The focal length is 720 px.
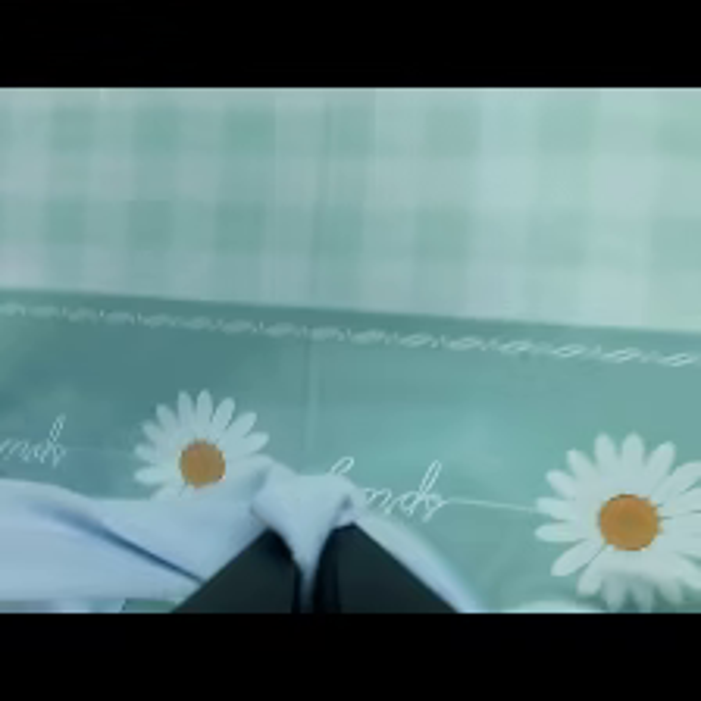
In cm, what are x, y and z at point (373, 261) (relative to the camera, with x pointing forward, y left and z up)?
(54.8, -5.3, 9.8)

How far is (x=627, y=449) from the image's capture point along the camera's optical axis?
0.50 meters

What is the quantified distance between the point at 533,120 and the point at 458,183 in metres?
0.07

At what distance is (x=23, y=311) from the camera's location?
62.2 centimetres

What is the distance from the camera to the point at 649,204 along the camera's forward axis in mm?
502

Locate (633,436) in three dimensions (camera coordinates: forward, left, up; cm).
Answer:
(49.7, -22.8, -3.3)

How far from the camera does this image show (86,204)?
0.61 metres

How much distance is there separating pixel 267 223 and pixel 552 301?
22.5 cm

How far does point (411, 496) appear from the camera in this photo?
21.00 inches

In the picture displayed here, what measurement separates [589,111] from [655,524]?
0.965 feet

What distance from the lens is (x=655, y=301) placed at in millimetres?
497

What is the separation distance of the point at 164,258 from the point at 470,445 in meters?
0.29

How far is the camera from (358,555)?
0.518ft

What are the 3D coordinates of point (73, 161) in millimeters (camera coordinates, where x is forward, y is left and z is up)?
(615, 198, 196)

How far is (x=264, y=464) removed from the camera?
0.57m

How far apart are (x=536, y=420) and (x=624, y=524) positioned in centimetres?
9.1

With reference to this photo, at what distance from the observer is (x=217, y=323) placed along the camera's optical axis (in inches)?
22.76
